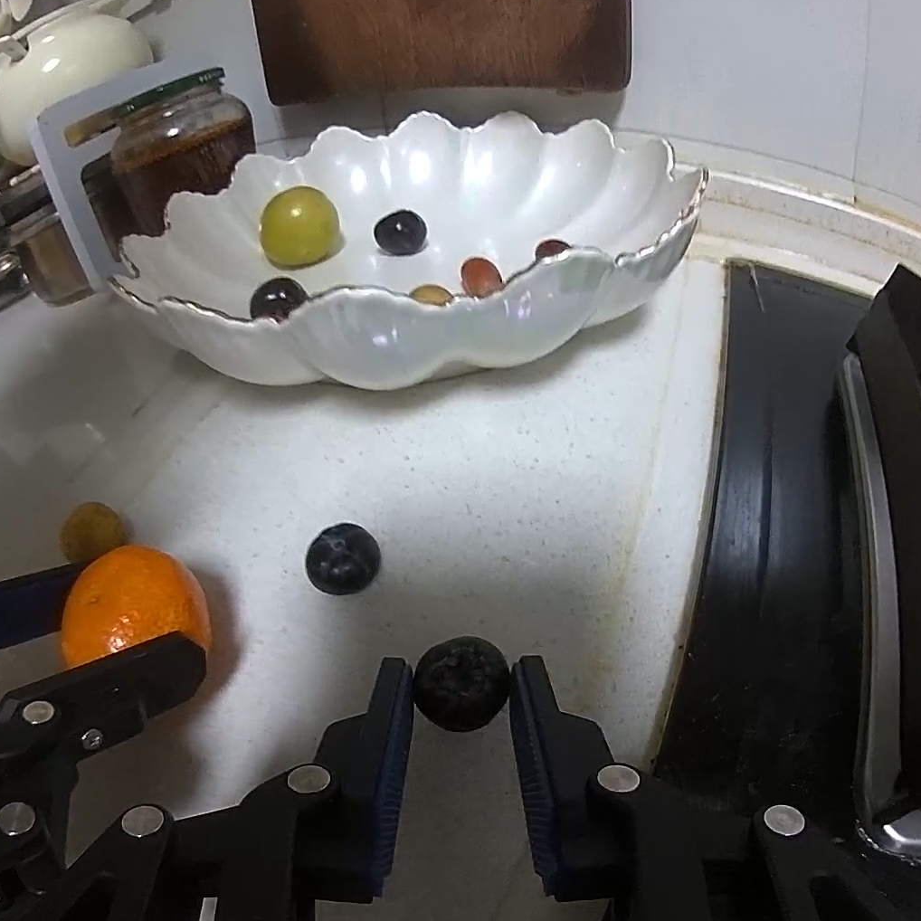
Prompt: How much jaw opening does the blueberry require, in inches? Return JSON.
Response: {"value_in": 0.9}

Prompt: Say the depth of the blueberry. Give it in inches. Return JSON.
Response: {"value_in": 6.2}

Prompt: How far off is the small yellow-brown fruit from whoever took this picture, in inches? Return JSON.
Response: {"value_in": 6.6}

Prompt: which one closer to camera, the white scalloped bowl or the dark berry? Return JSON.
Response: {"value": "dark berry"}

